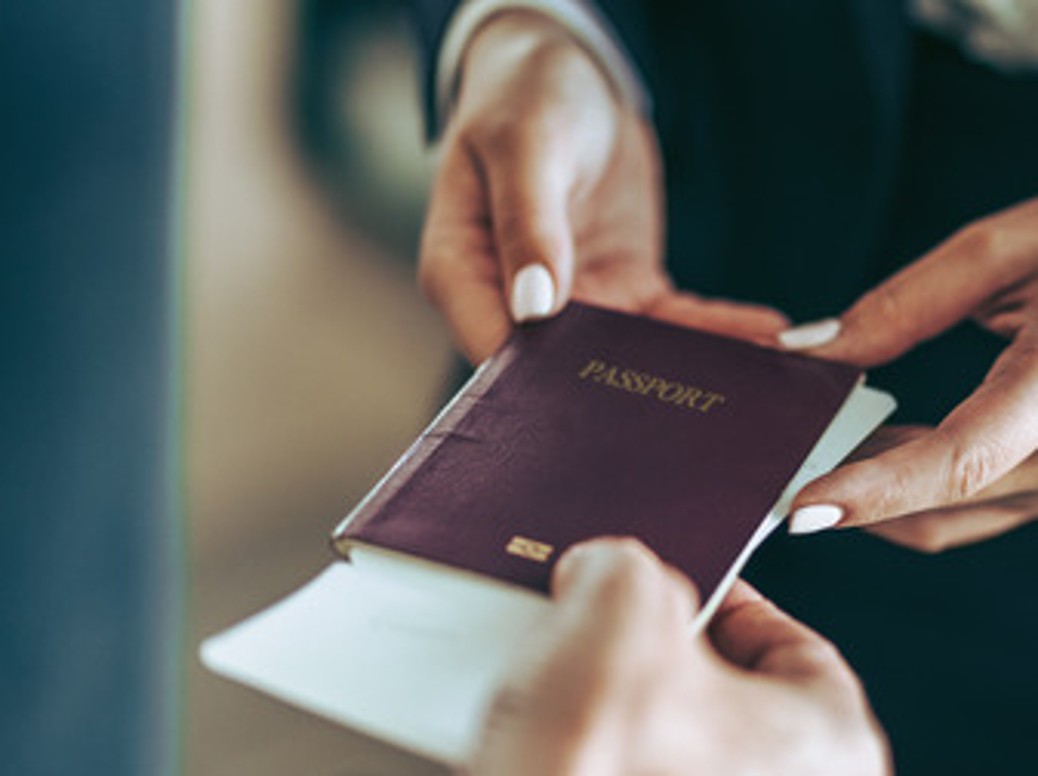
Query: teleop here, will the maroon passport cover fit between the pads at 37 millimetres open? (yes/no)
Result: No.
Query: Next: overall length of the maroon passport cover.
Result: 130 millimetres.
